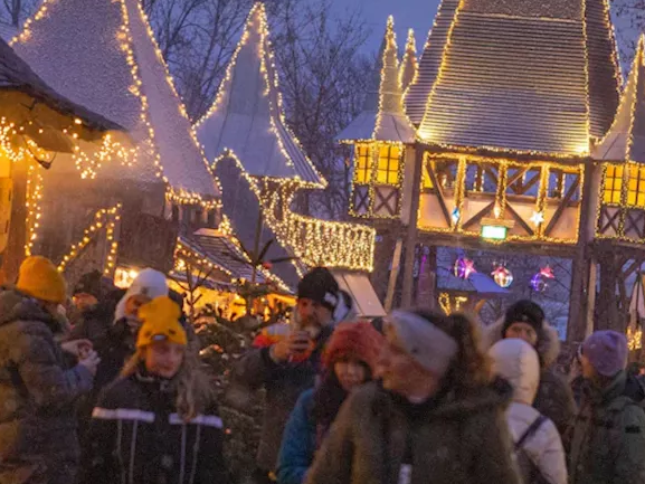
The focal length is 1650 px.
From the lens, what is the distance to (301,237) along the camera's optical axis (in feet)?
136

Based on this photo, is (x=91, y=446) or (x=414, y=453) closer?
(x=414, y=453)

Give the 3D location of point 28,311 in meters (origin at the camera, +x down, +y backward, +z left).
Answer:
(0.34, -8.01, 1.43)

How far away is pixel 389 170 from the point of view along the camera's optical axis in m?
42.4

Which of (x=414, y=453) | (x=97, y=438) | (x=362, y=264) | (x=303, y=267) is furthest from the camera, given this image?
(x=362, y=264)

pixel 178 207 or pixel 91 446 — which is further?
pixel 178 207

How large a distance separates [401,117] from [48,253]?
22.4m

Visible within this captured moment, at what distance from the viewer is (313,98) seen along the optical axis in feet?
200

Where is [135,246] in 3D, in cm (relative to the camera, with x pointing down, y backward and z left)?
(6, -2358, 267)

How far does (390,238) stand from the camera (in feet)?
139

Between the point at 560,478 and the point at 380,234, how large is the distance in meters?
35.1

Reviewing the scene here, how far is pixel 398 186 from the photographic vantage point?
139ft

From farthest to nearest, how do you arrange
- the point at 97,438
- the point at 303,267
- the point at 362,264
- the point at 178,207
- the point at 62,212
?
the point at 362,264
the point at 303,267
the point at 178,207
the point at 62,212
the point at 97,438

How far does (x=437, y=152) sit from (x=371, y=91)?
4665 millimetres

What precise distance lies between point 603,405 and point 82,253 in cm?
1436

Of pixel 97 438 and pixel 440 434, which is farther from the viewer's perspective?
pixel 97 438

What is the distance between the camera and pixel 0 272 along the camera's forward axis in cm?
1788

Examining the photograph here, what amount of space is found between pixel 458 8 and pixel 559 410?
35.0 m

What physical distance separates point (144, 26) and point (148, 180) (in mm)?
2539

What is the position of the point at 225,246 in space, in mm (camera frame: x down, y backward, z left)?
(84, -31793, 1877)

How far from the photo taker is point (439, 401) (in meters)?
5.05

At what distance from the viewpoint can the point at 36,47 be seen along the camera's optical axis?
23090 mm

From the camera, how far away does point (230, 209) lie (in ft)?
127
